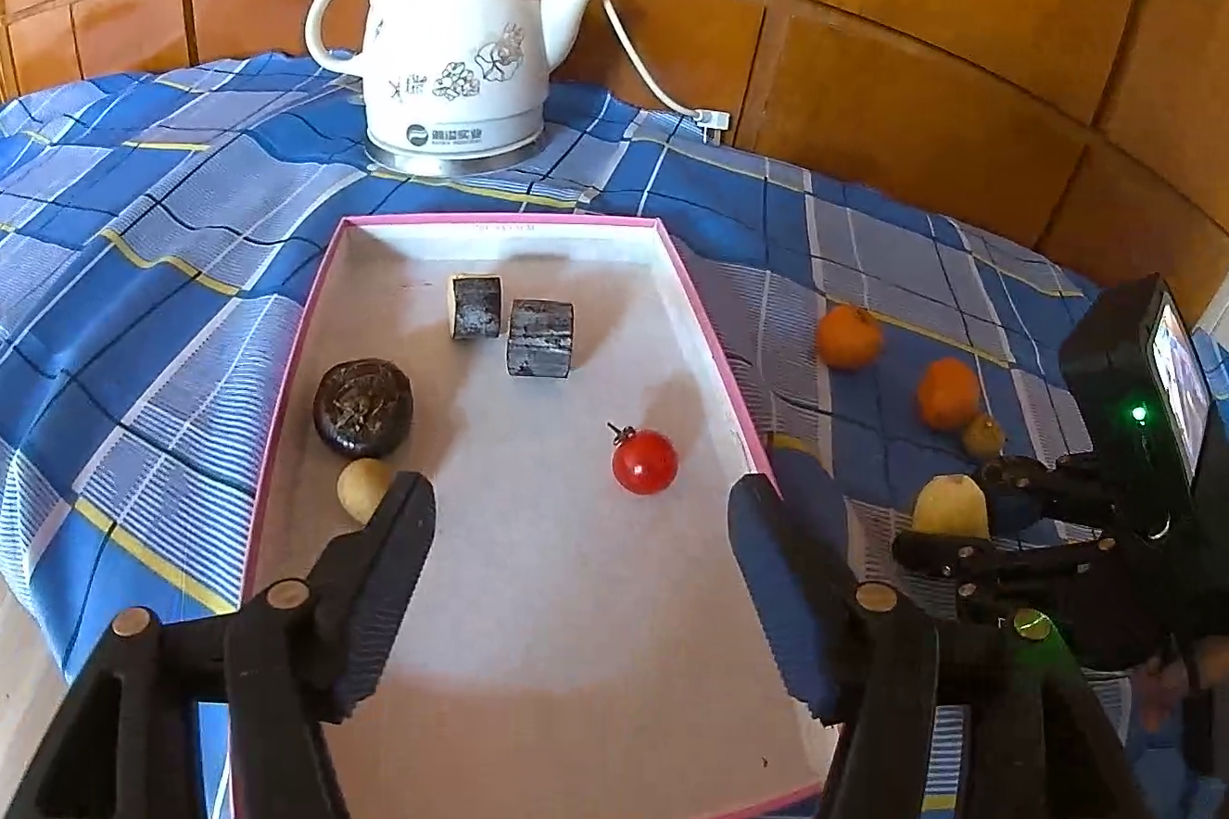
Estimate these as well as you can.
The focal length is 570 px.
> I want to know how far the dark round fruit at [364, 397] is from the dark cylindrical chunk at [539, 331]. (Unit: cm) Just the number.
8.1
> Tell which is farther away: the red tomato or the shallow pink-rimmed white tray.
red tomato
> How broad is the dark cylindrical chunk at [539, 331] (cm)? Just the number.
2.8
> Ignore everything else; how wide is the red tomato (cm)? Just the number.
2.6
